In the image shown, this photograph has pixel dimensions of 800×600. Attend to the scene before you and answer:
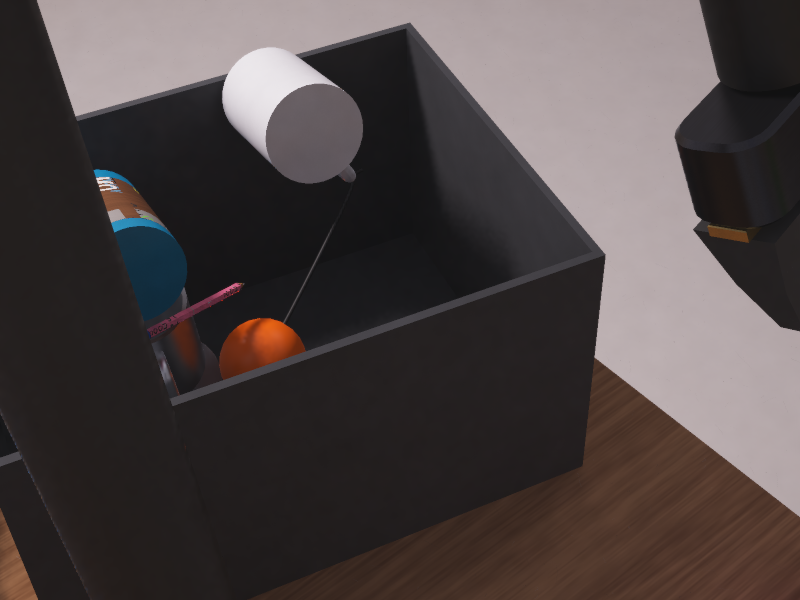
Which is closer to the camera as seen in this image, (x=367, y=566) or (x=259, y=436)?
(x=259, y=436)

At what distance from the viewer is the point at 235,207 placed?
107.9cm

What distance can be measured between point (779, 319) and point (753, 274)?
0.136 ft

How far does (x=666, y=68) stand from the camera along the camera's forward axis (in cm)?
244.1

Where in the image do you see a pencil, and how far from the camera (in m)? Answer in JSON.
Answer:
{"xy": [194, 309], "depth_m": 0.918}

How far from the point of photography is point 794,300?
57.5cm

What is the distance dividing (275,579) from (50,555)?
7.02 inches

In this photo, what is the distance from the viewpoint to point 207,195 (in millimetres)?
1059

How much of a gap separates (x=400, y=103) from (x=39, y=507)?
470 mm

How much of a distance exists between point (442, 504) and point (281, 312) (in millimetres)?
255

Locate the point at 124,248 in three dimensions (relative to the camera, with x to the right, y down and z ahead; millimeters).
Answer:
(-176, -33, 842)

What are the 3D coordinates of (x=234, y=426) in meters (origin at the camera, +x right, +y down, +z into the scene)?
(-0.101, 0.077, 0.800)

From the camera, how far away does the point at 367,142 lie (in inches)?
43.08

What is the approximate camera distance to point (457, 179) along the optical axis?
1036mm

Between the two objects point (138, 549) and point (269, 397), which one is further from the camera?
point (269, 397)

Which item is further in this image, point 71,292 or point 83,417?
point 83,417

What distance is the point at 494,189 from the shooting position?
97.0 centimetres

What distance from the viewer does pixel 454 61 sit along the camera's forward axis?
2.48 meters
